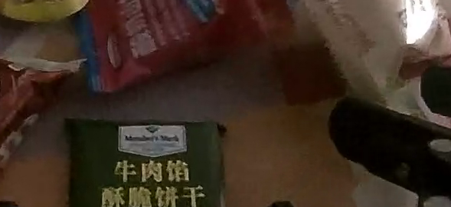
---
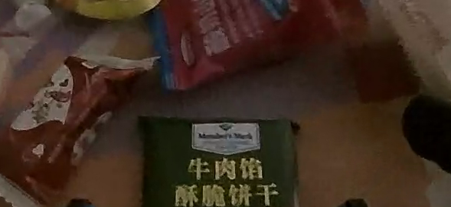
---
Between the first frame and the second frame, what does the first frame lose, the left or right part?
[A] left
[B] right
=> A
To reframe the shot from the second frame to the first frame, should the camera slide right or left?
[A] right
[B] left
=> A
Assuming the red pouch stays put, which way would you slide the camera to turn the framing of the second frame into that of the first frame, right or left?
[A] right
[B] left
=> A
